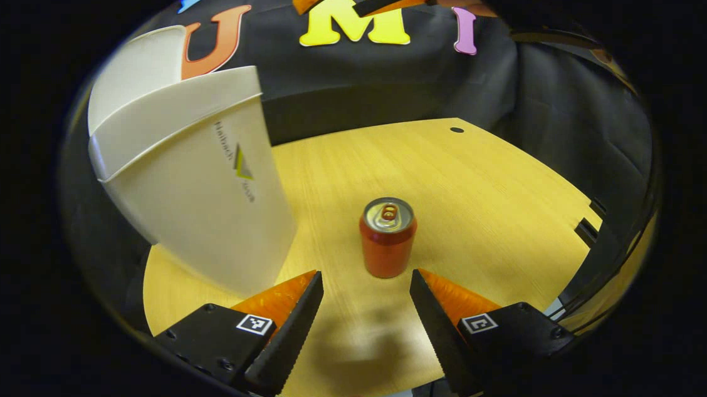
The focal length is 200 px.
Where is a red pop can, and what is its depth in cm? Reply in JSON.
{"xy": [387, 218], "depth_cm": 19.0}
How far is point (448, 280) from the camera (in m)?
0.118
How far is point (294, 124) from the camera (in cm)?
53.7
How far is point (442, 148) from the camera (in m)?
0.529
